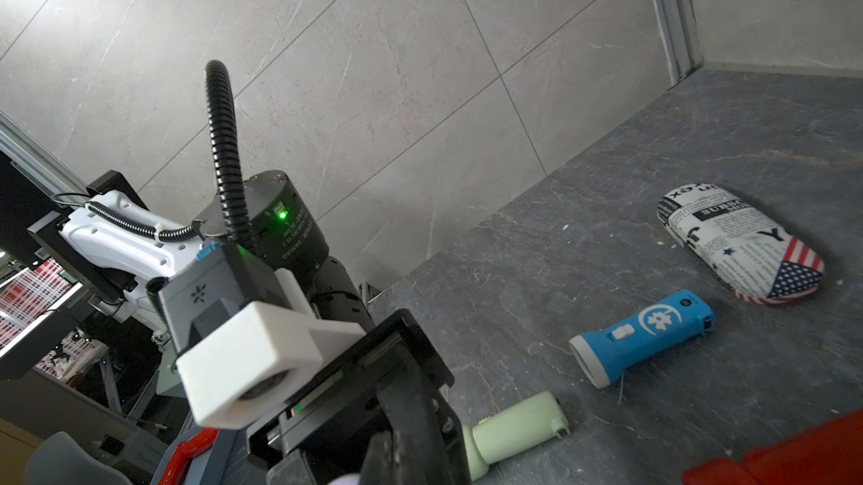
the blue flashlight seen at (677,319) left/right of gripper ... right
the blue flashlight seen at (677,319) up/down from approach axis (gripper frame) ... down by 10.1 cm
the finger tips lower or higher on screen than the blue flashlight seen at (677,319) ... lower
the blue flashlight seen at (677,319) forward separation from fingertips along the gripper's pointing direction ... 19.2 cm
